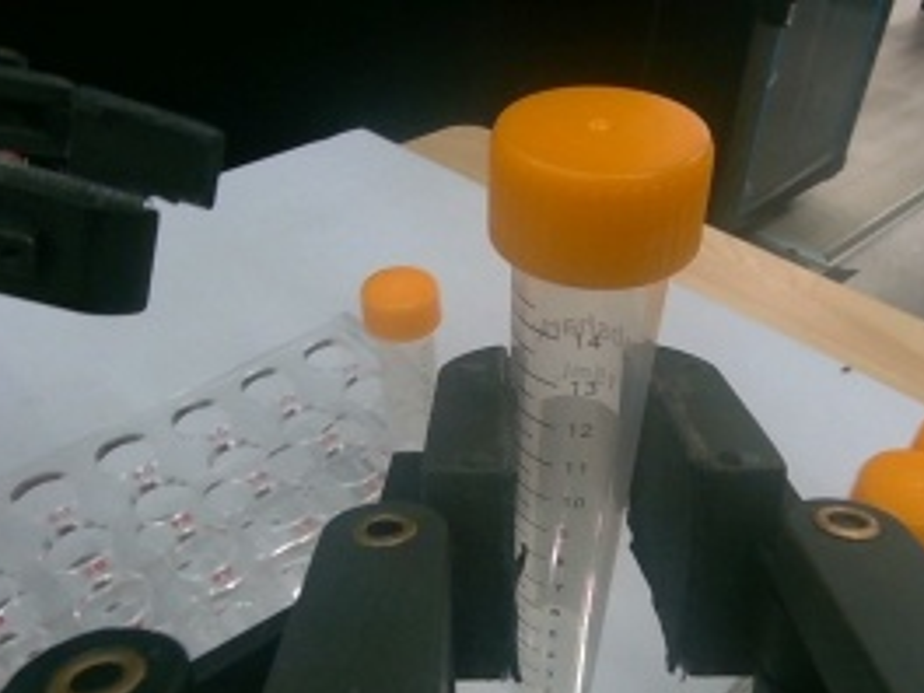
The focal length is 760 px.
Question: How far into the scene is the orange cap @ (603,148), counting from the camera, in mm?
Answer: I'd say 59 mm.

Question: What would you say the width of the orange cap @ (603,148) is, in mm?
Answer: About 18 mm, judging by the image.

